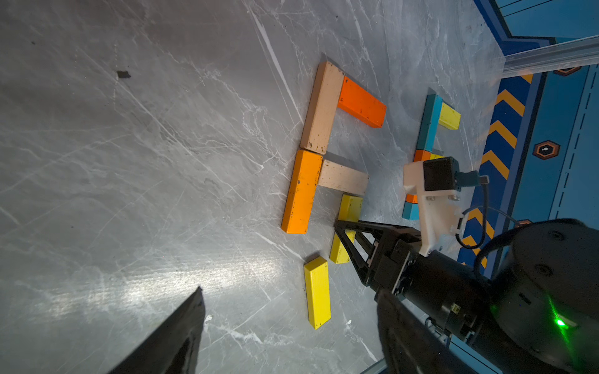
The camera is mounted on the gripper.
[INFO] Euclidean the spot at (56, 189)–the red-orange block located at (361, 102): 29 cm
[INFO] Euclidean the spot at (393, 25)–the blue block located at (429, 123): 16 cm
[INFO] Euclidean the spot at (475, 317)–the spot at (451, 21): 45 cm
[INFO] Euclidean the spot at (348, 202)–the spot at (427, 298): 13 cm
[INFO] the spot at (436, 252) camera range: 21 cm
[INFO] the red-orange block located at (361, 102) distance from viewpoint: 26 cm
[INFO] closest between the spot at (56, 189) and the blue block located at (429, 123): The spot at (56, 189)
[INFO] distance camera to the spot at (427, 298): 20 cm
